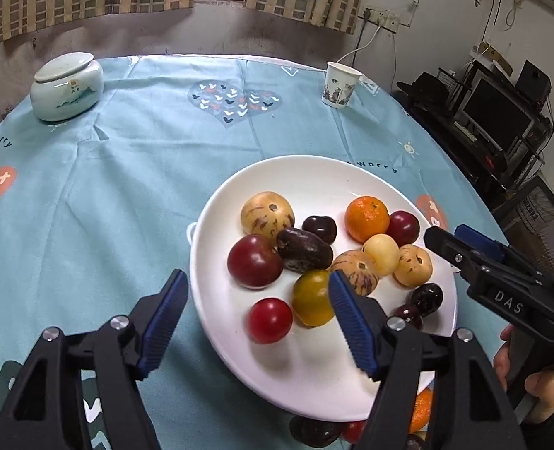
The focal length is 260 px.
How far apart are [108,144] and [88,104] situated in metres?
0.12

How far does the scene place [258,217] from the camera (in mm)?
200

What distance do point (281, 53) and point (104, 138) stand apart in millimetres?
954

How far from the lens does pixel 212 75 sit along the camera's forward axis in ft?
1.40

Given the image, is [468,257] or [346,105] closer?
[468,257]

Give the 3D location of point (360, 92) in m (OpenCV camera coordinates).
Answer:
(0.215, -0.323, 0.546)

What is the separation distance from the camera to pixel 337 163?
0.28m

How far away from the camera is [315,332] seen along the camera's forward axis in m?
0.19

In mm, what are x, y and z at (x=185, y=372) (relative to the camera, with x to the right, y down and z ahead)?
(-61, 105, 148)

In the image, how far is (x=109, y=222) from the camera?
19.8cm

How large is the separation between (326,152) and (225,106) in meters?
0.18

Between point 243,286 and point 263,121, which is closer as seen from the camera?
point 243,286

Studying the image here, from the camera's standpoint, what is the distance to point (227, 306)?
0.583 ft

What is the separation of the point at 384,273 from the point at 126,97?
44.3 cm

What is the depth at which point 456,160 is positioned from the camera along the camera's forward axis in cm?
86.9

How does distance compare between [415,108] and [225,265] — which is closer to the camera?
[225,265]

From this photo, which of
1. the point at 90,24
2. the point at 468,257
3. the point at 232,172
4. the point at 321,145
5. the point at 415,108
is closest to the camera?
the point at 468,257

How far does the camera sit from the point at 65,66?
0.22 metres

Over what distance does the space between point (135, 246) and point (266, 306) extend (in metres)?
0.12

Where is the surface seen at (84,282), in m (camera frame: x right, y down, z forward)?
(-0.155, 0.051, 0.160)

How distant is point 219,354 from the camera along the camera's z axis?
13.6cm

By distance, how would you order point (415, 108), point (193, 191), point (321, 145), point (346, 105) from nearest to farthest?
point (193, 191), point (321, 145), point (346, 105), point (415, 108)

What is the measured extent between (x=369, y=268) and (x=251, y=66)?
0.51 m
